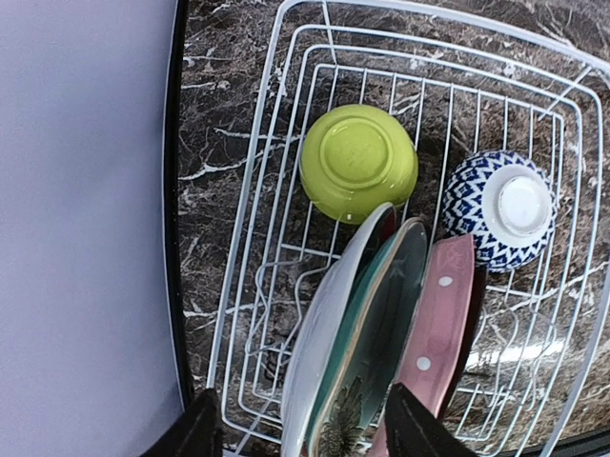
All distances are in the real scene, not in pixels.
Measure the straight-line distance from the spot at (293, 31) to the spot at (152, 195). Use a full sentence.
The distance separating the spot at (293, 31) and the spot at (152, 195) is roughly 0.274 m.
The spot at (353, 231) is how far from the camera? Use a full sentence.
The camera is separated from the spot at (353, 231) by 0.326 m.
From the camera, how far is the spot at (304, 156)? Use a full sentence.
In this image, the depth of the spot at (304, 156) is roughly 0.266 m.
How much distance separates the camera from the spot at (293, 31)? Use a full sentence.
Looking through the camera, the spot at (293, 31) is about 0.337 m away.
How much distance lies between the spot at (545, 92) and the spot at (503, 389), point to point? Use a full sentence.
The actual distance between the spot at (545, 92) and the spot at (503, 389) is close to 0.343 m.
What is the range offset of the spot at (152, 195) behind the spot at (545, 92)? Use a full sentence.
The spot at (152, 195) is farther from the camera than the spot at (545, 92) by 0.128 m.
